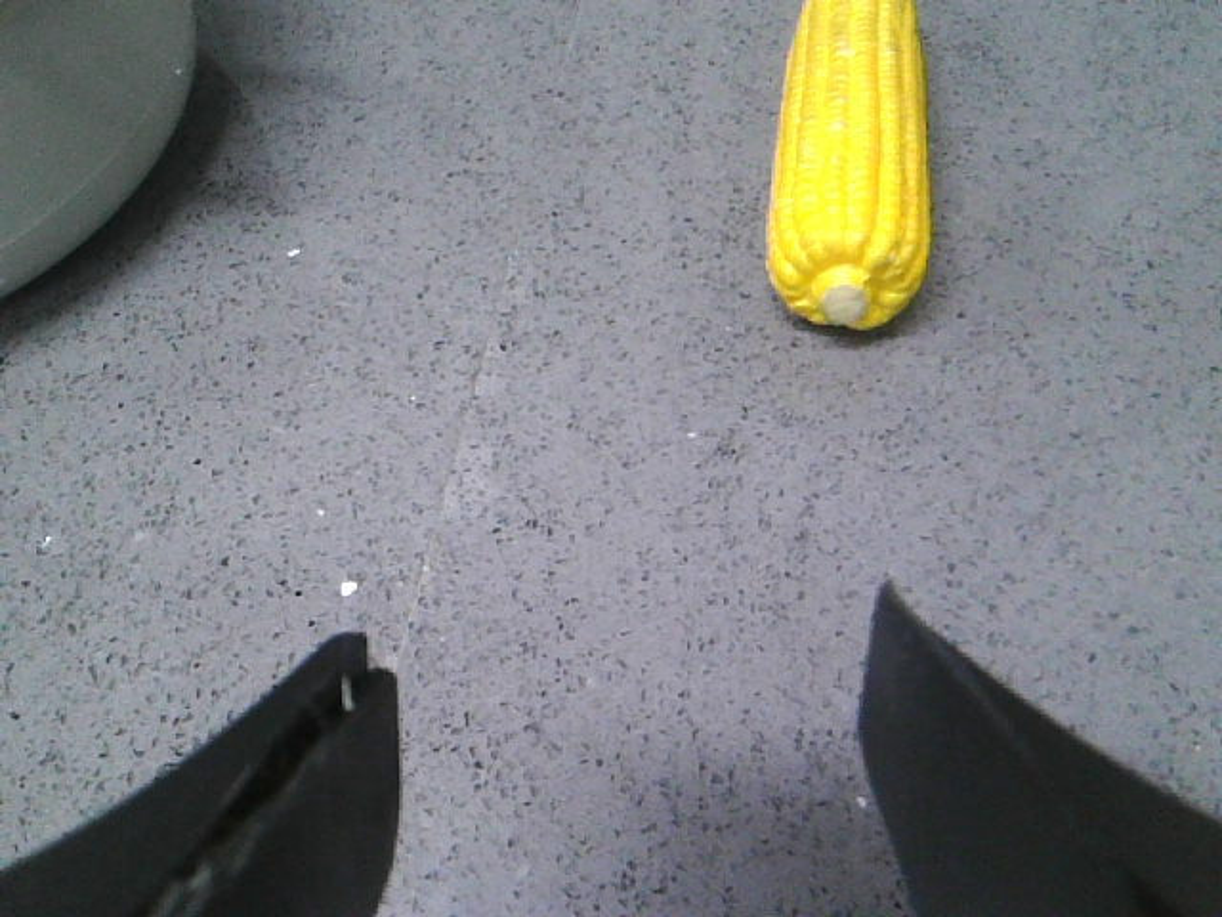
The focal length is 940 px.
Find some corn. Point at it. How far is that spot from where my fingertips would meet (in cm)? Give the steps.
Where the fingertips would meet: pixel (629, 694), depth ≈ 11.7 cm
Corn: pixel (850, 170), depth ≈ 28.4 cm
Ahead = object depth - fingertip depth = 28.4 - 11.7 = 16.7 cm
Right of the fingertips ≈ 7.1 cm
Down from the fingertips ≈ -11.2 cm
Distance = sqrt(ahead^2 + right^2 + down^2) = sqrt(16.7^2 + 7.1^2 + (-11.2)^2) = 21.3 cm
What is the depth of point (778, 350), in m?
0.310
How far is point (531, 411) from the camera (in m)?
0.303
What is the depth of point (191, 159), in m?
0.370
